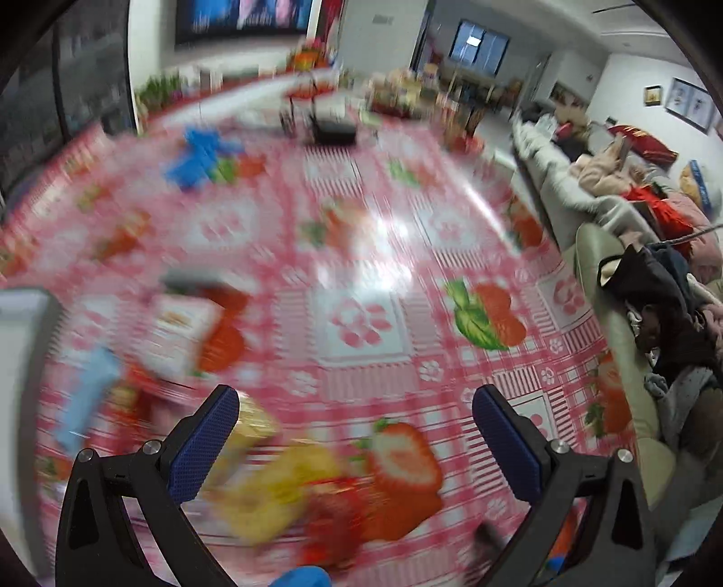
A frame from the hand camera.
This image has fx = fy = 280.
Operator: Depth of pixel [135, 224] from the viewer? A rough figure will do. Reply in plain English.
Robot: Pixel [135, 224] appears at a camera distance of 243mm.
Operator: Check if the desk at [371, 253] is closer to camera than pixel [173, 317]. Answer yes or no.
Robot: no
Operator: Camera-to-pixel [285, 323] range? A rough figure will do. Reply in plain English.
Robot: Measured from the camera, pixel [285, 323] is 211mm away.
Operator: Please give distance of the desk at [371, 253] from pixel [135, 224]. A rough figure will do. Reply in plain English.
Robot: Measured in 3D, the distance from the desk at [371, 253] to pixel [135, 224] is 282mm.
